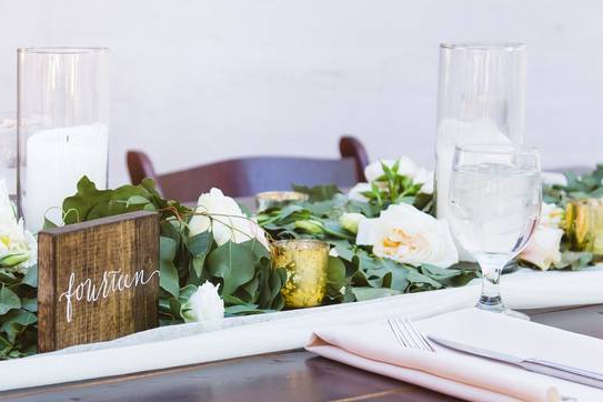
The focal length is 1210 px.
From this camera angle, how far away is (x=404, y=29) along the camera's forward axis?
3.62 metres

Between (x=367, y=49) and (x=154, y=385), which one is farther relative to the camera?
(x=367, y=49)

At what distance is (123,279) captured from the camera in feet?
3.58

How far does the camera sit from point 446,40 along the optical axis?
11.9ft

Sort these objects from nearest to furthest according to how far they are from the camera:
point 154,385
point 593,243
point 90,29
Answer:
point 154,385 < point 593,243 < point 90,29

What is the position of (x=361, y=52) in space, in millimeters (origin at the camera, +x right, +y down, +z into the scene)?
(177, -437, 3608)

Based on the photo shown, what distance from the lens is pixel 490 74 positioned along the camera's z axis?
1.42m

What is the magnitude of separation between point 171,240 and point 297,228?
0.28 m

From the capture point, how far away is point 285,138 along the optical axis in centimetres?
358

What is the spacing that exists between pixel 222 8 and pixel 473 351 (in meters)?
2.58

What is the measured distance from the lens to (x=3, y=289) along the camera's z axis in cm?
107

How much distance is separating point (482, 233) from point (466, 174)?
58 mm

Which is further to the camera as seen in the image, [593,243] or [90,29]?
[90,29]

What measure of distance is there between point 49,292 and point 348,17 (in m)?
2.66

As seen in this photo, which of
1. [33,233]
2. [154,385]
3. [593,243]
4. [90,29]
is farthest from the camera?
[90,29]

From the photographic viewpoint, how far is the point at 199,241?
3.89 feet

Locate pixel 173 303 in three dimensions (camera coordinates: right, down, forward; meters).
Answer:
(-0.12, 0.10, 1.14)

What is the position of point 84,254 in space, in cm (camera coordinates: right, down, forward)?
(-19, 5, 105)

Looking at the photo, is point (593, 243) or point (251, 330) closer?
point (251, 330)

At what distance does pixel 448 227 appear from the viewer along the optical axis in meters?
1.41

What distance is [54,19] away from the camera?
335cm

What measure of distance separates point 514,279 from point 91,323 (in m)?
0.50

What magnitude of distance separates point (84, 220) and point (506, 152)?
1.35 feet
